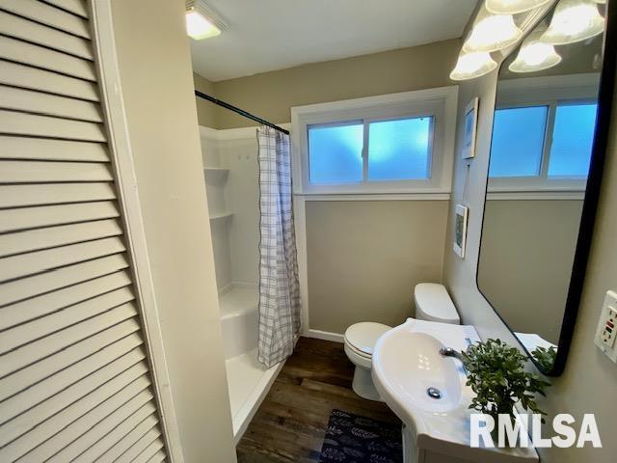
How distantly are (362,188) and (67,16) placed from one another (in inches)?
70.6

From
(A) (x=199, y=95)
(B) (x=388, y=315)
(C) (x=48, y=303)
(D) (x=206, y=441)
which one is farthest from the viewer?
(B) (x=388, y=315)

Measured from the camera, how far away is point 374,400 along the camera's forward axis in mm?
1679

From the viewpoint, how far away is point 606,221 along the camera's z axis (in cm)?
53

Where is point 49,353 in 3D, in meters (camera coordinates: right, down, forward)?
(-0.51, 0.24, 0.45)

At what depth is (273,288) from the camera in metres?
1.89

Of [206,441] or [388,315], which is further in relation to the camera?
[388,315]

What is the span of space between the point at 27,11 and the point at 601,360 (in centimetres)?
135

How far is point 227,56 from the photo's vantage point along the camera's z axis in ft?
5.88

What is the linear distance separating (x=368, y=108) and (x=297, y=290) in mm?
1727

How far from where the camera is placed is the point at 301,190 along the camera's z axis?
6.98 ft

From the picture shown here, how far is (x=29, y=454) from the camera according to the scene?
0.43 meters

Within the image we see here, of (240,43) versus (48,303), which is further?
(240,43)

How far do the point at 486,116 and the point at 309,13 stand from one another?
116 cm

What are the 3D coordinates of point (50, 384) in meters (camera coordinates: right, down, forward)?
(-0.51, 0.30, 0.46)

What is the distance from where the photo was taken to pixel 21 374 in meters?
0.42

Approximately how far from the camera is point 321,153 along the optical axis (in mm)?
2152

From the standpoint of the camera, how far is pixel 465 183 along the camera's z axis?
1417mm

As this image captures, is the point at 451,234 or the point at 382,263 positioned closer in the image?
the point at 451,234

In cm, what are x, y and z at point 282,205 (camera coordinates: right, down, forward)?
(-22, -22, 196)

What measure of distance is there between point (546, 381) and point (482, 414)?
21 centimetres

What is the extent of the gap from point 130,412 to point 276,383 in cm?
147

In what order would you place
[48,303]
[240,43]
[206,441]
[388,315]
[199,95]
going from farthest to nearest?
[388,315]
[240,43]
[199,95]
[206,441]
[48,303]
